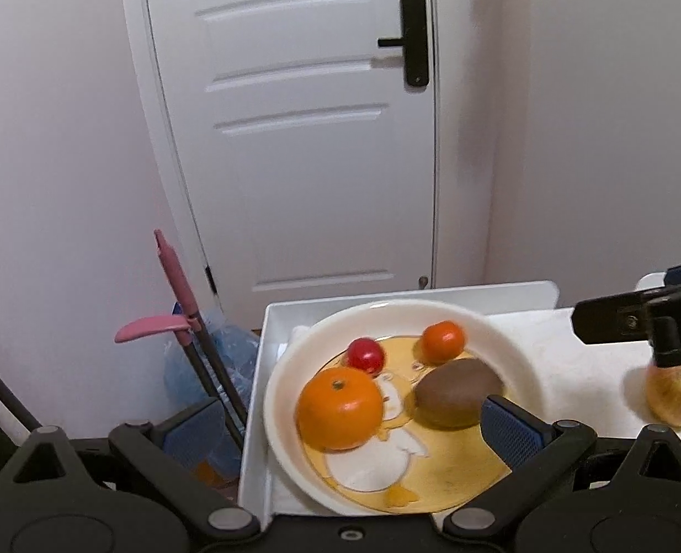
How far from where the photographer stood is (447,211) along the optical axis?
1.250 metres

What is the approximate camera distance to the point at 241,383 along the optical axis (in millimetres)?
857

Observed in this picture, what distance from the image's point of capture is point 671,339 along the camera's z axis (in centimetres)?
11.7

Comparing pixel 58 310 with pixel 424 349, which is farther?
pixel 58 310

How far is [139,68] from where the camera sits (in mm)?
989

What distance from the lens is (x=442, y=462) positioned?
247 mm

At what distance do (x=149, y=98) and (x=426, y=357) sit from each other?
1.125 meters

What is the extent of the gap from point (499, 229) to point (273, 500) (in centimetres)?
113.3

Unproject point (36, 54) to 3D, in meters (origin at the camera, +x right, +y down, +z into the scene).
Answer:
(-0.607, -0.466, 0.573)

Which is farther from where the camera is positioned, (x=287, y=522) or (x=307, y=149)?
(x=307, y=149)

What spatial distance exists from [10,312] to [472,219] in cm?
124.1

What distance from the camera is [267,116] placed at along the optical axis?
3.587 ft

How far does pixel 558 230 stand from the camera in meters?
0.833

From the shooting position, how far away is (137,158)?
1028 millimetres

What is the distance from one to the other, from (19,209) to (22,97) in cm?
22.2

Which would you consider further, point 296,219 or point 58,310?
point 296,219

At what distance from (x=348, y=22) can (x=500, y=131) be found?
518mm

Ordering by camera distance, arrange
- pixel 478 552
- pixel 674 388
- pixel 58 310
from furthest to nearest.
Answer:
pixel 58 310 → pixel 674 388 → pixel 478 552

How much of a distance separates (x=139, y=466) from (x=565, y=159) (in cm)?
90.4

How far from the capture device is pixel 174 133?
3.640 ft

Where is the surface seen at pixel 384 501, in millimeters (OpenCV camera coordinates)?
(27, 138, 227)

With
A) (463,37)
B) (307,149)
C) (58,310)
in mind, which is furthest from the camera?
(307,149)

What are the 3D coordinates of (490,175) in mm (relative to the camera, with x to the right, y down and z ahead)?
(455, -312, 1176)
